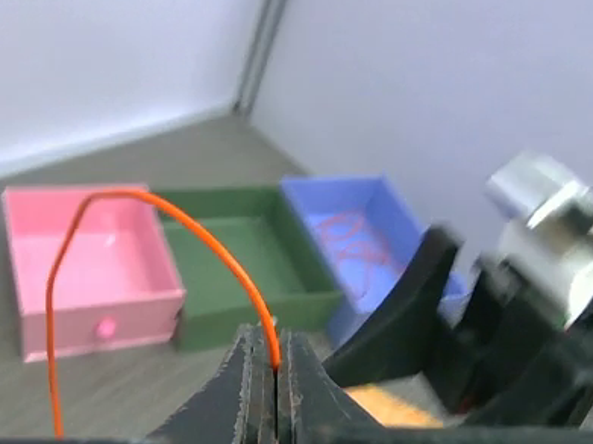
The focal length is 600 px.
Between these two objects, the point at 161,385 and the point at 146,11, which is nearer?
the point at 161,385

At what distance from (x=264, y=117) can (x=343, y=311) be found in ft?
1.554

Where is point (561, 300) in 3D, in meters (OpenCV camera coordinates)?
(0.122, 0.036, 0.273)

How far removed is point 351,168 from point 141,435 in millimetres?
552

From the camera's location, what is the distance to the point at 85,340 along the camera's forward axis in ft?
1.867

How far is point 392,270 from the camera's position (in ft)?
2.685

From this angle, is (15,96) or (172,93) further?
(172,93)

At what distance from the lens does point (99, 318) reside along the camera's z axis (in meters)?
0.554

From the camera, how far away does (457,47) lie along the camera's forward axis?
30.77 inches

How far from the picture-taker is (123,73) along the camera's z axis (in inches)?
32.12

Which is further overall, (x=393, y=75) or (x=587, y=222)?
(x=393, y=75)

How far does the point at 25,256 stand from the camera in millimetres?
637

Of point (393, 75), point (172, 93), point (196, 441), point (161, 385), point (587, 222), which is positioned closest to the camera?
point (196, 441)

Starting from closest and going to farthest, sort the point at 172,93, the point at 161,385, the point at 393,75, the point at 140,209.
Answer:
the point at 161,385 < the point at 140,209 < the point at 393,75 < the point at 172,93

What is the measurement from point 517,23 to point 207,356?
53.0 cm

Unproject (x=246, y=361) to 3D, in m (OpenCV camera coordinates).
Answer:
(-0.010, 0.027, 0.112)

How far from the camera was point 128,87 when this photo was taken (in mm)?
838

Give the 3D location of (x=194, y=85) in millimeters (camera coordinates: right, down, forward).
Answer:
(-158, -210, 939)

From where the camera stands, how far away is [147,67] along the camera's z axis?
84.3 centimetres

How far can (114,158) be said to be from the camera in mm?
816

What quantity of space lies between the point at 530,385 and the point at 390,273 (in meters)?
0.562

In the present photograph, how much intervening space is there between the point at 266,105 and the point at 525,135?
0.440 meters

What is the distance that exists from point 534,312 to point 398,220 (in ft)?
1.811
